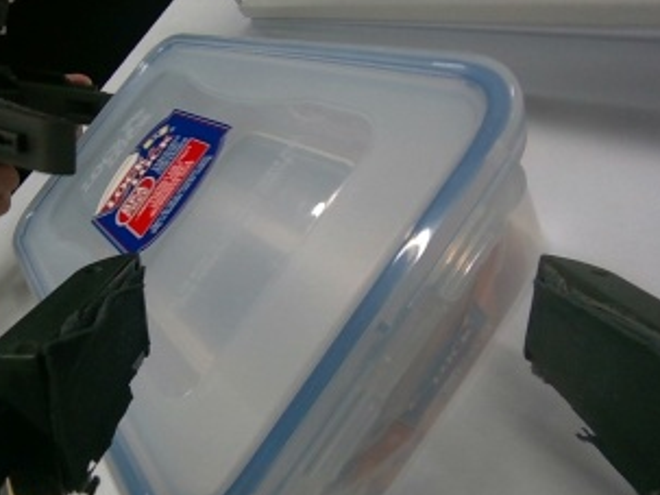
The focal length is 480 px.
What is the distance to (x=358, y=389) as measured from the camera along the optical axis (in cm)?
9.8

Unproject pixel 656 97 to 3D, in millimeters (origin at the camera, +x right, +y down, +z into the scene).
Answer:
(102, -47, 155)

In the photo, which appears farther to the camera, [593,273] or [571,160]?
[571,160]

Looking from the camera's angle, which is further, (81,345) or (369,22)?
(369,22)

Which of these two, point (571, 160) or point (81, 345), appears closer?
point (81, 345)

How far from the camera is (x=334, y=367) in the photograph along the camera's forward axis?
0.10 meters

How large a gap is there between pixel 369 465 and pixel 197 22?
1.208 feet

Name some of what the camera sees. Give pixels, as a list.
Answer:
- container [292,262]

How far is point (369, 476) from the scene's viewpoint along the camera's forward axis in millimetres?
145

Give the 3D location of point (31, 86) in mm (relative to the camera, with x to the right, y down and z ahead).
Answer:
(-165, -90, 250)

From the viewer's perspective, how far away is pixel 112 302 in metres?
0.07

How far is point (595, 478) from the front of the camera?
11.9 centimetres

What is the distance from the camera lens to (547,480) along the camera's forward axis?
0.12 metres

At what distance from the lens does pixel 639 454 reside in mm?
71

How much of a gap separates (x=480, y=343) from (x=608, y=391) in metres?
0.07

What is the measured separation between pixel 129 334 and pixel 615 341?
0.253ft

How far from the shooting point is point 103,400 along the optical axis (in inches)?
2.79

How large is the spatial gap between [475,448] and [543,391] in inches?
0.96
